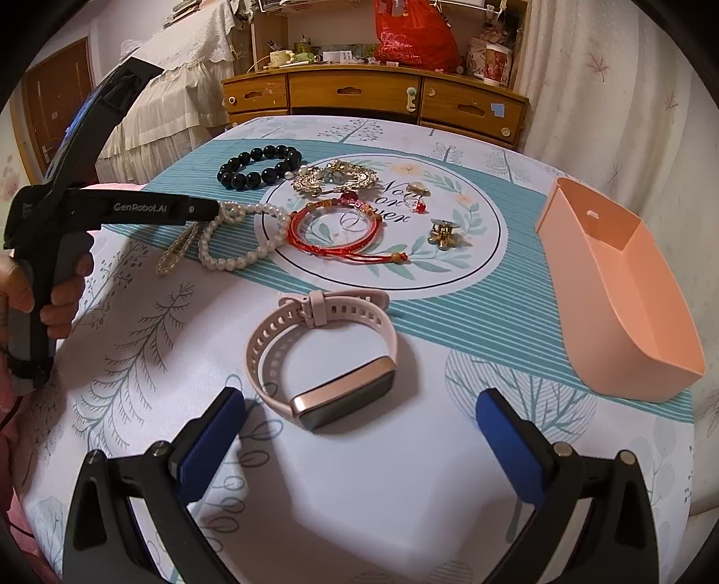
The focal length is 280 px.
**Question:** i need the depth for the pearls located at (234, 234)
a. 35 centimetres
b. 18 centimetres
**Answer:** b. 18 centimetres

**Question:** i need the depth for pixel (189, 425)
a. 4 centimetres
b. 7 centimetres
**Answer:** b. 7 centimetres

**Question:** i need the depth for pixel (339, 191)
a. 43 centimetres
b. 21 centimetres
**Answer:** b. 21 centimetres

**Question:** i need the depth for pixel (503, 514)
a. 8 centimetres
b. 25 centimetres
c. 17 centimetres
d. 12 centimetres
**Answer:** a. 8 centimetres

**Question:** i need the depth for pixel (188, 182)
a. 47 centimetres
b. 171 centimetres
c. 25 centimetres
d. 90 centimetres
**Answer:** c. 25 centimetres

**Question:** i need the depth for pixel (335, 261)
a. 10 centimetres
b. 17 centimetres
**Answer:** b. 17 centimetres

